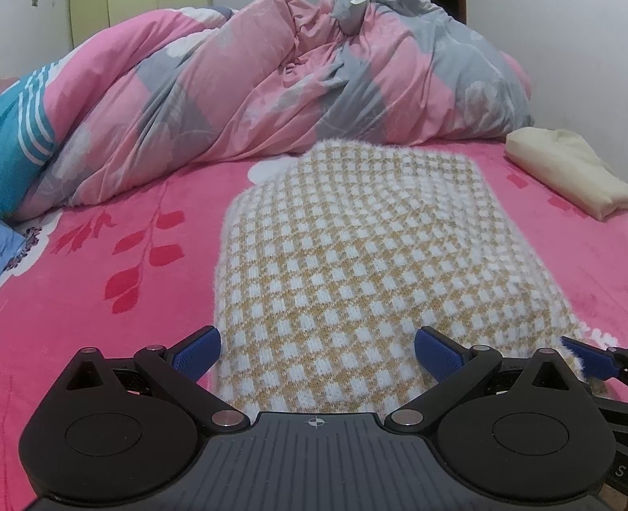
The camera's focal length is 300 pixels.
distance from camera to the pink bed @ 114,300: 268 millimeters.
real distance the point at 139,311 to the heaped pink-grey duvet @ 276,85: 468 millimeters.
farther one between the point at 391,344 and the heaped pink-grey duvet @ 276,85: The heaped pink-grey duvet @ 276,85.
